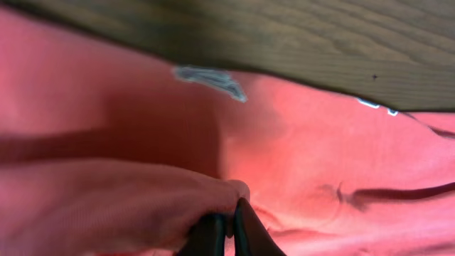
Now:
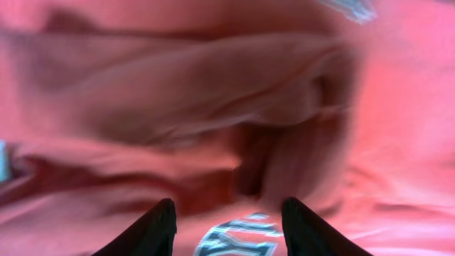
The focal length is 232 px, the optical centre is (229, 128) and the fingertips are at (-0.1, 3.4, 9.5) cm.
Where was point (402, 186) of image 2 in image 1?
[284, 217]
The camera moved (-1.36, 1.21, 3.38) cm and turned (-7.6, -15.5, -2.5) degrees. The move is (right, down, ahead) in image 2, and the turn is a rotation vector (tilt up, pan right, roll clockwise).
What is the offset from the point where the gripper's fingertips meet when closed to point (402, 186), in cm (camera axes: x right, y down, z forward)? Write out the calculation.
In image 1: (284, 217)
Lens distortion: small
Without the rotation = (284, 217) rotated by (7.6, 15.5, 2.5) degrees = (349, 194)
Shift in x = 349 - 402 = -53 px
Pixels from centre = 349 - 229 = 120 px
Depth = (focal length × move right - pixels from centre × move ahead) / shift = (232 × (-1.36) - 120 × 3.38) / (-53) = (-315.52 - 405.6) / (-53) = -721.12 / (-53) = 13.6 cm
Right of the camera ≈ 10.3 cm
Down from the camera ≈ 3.5 cm
From the fingertips = (right, down, depth) - fingertips = (10.3, 3.5, 13.6) - (-0.1, 3.4, 9.5) = (10.4, 0.1, 4.1) cm
Between the fingers? no
